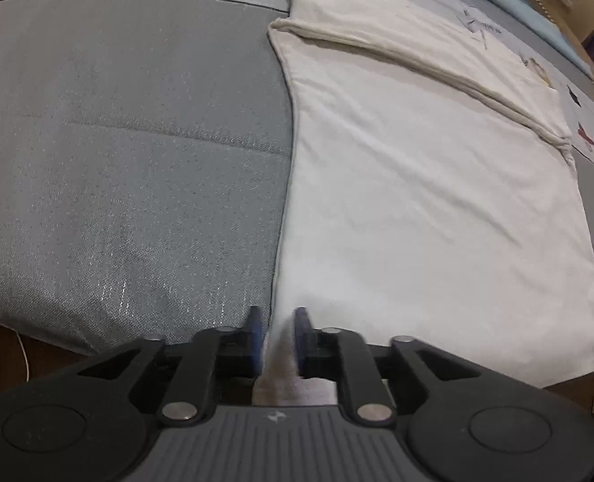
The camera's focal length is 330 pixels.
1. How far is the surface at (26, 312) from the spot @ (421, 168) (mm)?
around 320 millimetres
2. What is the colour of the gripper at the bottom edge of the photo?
Mostly black
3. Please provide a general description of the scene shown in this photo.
A large piece of white fabric is laid over a grey, padded surface with visible seams. A black gripper extends into view from the bottom edge, and some light material with small printed designs is partly visible near the top right.
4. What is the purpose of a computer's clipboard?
It temporarily holds copied or cut data so that the data can be pasted elsewhere.
